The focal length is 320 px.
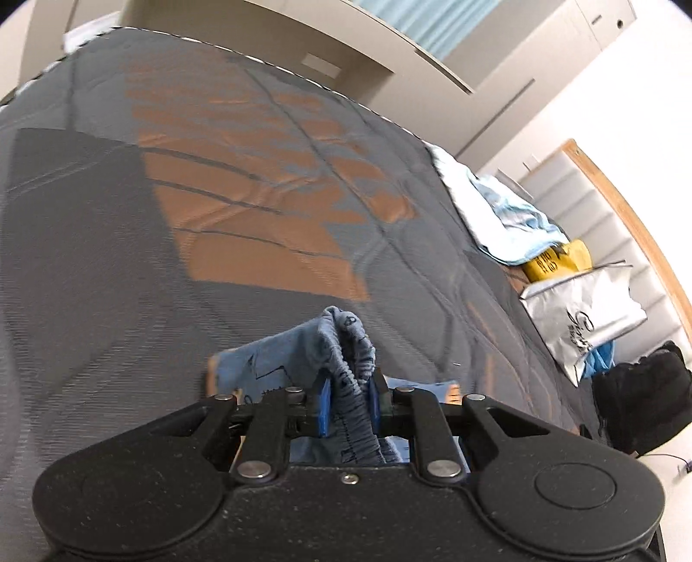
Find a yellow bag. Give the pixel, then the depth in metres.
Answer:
[558, 260], 0.969 metres

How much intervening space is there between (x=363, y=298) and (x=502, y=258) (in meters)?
0.662

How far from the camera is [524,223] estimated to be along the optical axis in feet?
3.602

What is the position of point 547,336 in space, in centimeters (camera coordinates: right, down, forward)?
(57.1, 11.3, 81.5)

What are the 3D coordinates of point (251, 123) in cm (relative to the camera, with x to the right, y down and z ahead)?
(-20.8, -35.5, 55.9)

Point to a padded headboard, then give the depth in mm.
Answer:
(606, 216), 1198 mm

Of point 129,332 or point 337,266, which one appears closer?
point 129,332

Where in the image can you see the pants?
[277, 368]

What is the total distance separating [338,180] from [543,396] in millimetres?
679

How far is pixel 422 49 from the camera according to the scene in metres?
1.298

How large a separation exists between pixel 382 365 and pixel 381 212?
1.169 feet

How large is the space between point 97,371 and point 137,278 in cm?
10.7

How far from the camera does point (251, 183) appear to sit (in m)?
0.457

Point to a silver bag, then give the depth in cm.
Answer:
(584, 316), 72.8 cm

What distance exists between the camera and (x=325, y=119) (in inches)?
30.79

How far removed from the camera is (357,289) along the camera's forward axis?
1.517 ft

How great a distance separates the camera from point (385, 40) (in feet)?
3.985

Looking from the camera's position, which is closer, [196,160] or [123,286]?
[123,286]

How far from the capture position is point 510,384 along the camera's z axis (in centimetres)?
57.8

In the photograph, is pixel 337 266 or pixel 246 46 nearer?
pixel 337 266

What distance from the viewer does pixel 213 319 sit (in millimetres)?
303
